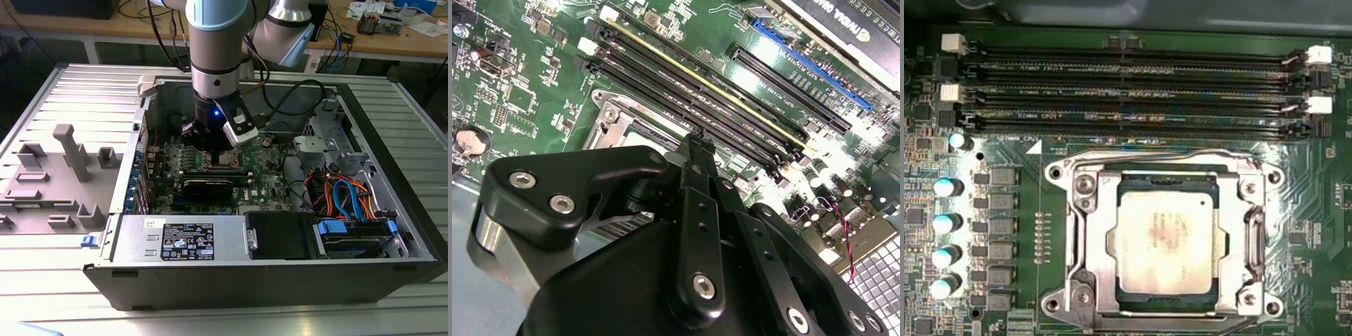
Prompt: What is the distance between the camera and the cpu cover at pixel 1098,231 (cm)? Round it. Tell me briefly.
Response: Looks like 19 cm.

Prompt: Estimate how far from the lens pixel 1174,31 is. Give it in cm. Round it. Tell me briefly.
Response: Close to 20 cm.

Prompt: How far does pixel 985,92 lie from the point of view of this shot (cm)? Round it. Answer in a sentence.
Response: Pixel 985,92 sits about 19 cm away.

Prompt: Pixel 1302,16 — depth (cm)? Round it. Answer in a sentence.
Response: It's 19 cm away.

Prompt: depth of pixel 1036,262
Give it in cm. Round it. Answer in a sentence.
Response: It's 19 cm away.

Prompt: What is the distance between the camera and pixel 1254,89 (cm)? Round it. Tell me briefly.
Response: Approximately 20 cm.

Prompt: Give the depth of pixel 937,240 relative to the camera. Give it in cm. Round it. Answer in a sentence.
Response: It's about 19 cm away.

